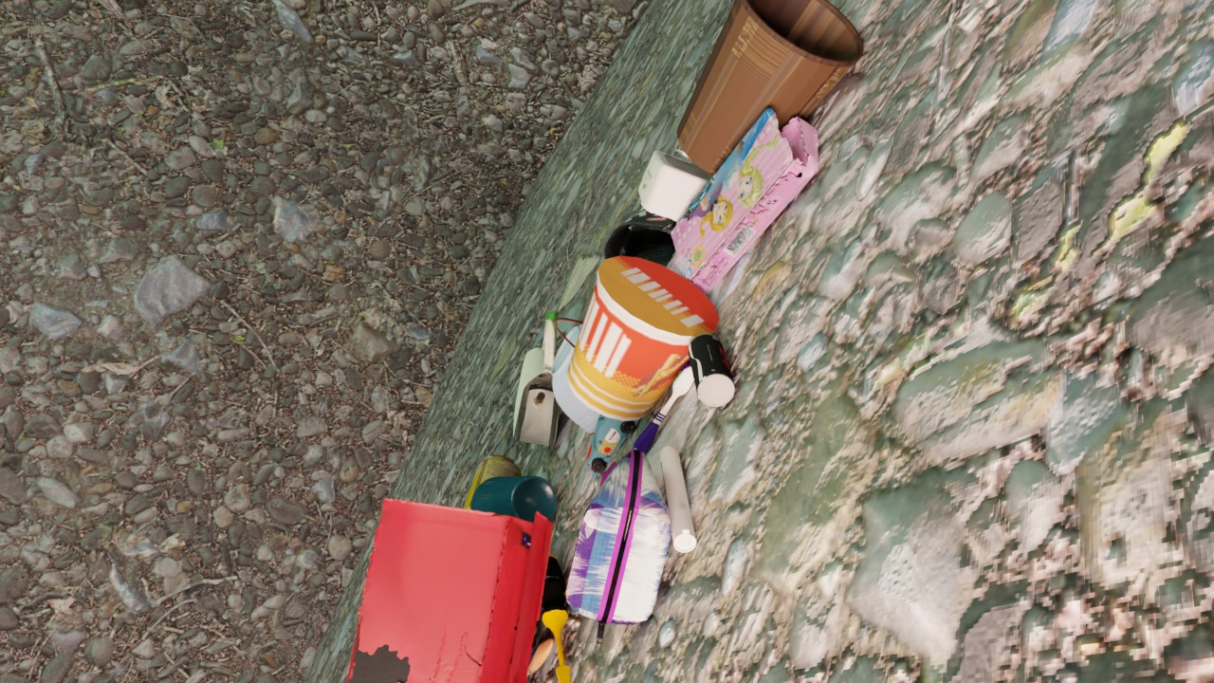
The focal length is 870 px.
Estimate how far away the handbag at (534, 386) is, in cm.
119.5
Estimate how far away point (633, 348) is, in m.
0.792
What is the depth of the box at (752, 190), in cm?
86.6
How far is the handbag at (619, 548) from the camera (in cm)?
72.8
